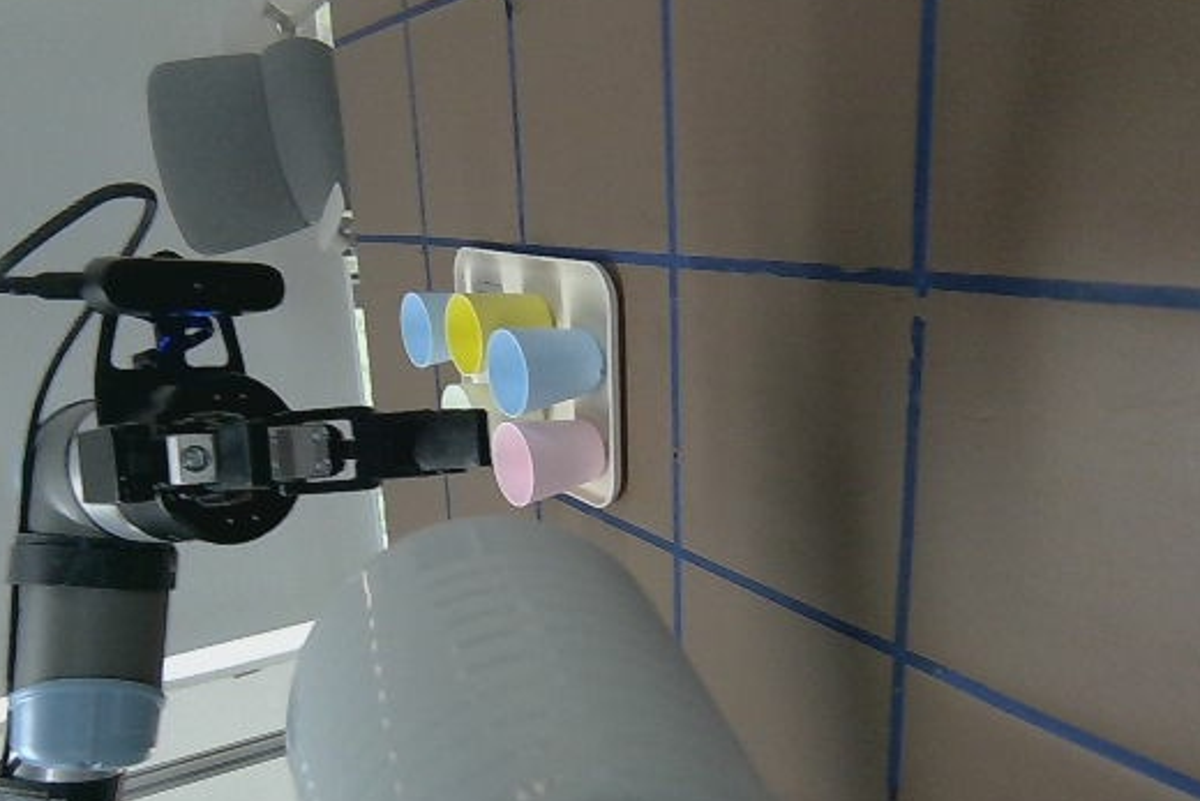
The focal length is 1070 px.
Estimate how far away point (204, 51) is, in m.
2.155
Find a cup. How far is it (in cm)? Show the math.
Position in the image: (541, 460)
Edge pixels: (549, 421), (549, 495)
Apparent size = 495 - 421 = 74 px
Physical size ≈ 6.6 cm
Distance from the camera = focal length * physical size / apparent size = 1070 * 6.6 / 74 = 95.4 cm
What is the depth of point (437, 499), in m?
1.376
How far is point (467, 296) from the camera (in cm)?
98.8
